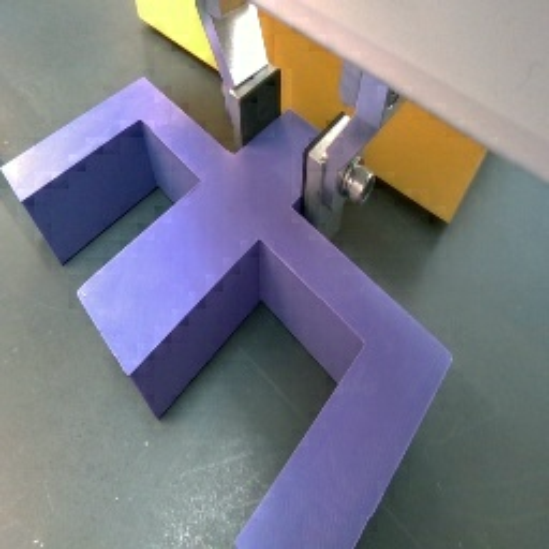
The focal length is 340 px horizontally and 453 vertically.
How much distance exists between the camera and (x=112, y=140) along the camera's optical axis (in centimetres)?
15.2

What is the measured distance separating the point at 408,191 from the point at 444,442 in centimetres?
8.4

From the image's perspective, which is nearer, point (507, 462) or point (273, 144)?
point (507, 462)

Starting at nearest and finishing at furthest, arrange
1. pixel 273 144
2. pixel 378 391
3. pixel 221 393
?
pixel 378 391 < pixel 221 393 < pixel 273 144

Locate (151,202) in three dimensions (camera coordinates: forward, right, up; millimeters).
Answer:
(175, -62, 28)

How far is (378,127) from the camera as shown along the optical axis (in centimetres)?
11.3

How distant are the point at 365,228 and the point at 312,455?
0.090 meters

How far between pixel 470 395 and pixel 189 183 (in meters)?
0.130

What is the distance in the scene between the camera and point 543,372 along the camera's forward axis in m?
0.126

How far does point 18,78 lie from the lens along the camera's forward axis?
0.213 m

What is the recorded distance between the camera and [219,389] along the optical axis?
12.3 centimetres

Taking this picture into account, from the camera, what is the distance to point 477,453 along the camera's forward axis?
0.113 m

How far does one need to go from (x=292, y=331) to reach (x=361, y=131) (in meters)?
0.060

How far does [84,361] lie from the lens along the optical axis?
0.127 metres

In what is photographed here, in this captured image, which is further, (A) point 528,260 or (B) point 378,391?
(A) point 528,260

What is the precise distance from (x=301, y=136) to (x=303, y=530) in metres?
0.117

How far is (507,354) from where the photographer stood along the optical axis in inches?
5.07

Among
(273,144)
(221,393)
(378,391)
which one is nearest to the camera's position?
(378,391)

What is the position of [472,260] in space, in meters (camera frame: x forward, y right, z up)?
(0.149, 0.092, 0.005)

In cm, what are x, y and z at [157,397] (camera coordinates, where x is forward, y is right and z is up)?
(12.1, -4.0, -3.4)

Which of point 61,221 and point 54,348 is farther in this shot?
point 61,221

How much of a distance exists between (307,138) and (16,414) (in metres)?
0.141

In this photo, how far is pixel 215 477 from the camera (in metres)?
0.110
